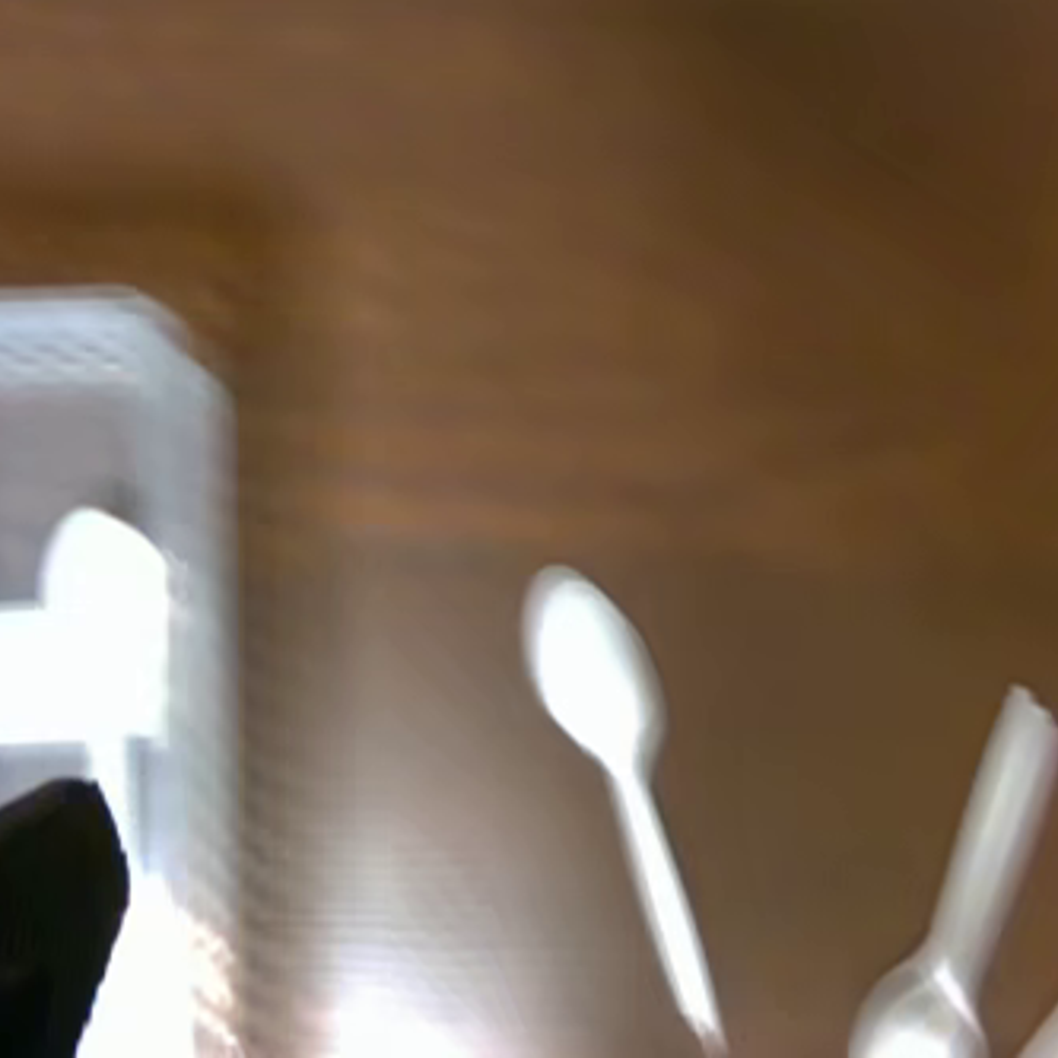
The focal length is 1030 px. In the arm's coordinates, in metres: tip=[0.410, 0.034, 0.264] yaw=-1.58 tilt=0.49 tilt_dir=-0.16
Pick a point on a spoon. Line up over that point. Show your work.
Spoon: pixel (583, 646)
Where the gripper would land: (527, 620)
Error right in the image ≈ 0.020 m
Error up in the image ≈ -0.010 m
Image right, in the arm's axes = (cos(yaw), sin(yaw)) = (cos(-1.58), sin(-1.58)) = (-0.009, -1.000)
Image up, in the arm's axes = (-sin(yaw), cos(yaw)) = (1.000, -0.009)
Move = error right × image right + error up × image up = 0.020 × (-0.009, -1.000) + (-0.010) × (1.000, -0.009) = (-0.010, -0.020) m
Target = tip + move = (0.410, 0.034) + (-0.010, -0.020) = (0.400, 0.014) m
Distance to move = √((-0.010)² + (-0.020)²) = 0.022 m
Lined up before moving (within 0.02 m)? 0.022 ≥ 0.02, so no
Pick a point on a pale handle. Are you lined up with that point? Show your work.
Pale handle: pixel (1021, 757)
Where the gripper would land: (527, 620)
Error right in the image ≈ 0.183 m
Error up in the image ≈ -0.052 m
Image right, in the arm's axes = (cos(yaw), sin(yaw)) = (cos(-1.58), sin(-1.58)) = (-0.009, -1.000)
Image up, in the arm's axes = (-sin(yaw), cos(yaw)) = (1.000, -0.009)
Move = error right × image right + error up × image up = 0.183 × (-0.009, -1.000) + (-0.052) × (1.000, -0.009) = (-0.054, -0.183) m
Target = tip + move = (0.410, 0.034) + (-0.054, -0.183) = (0.356, -0.149) m
Distance to move = √((-0.054)² + (-0.183)²) = 0.191 m
Lined up (within 0.02 m)? 0.191 ≥ 0.02, so no
